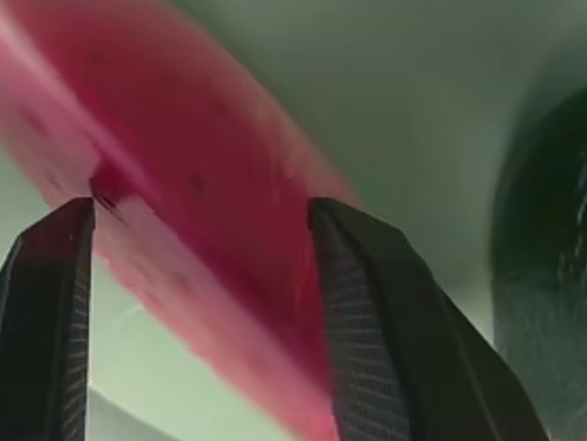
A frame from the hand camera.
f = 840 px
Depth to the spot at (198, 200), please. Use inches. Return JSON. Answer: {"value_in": 5.1}
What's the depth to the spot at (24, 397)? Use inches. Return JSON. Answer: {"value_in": 3.2}
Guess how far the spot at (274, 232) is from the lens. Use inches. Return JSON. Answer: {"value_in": 5.4}
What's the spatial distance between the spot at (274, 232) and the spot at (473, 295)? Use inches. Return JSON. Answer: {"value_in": 3.4}
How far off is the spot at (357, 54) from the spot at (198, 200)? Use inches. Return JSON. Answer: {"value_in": 2.4}
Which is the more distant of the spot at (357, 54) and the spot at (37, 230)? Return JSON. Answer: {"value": "spot at (357, 54)"}
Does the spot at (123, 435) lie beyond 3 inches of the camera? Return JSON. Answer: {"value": true}
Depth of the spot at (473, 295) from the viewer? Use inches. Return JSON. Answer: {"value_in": 8.2}
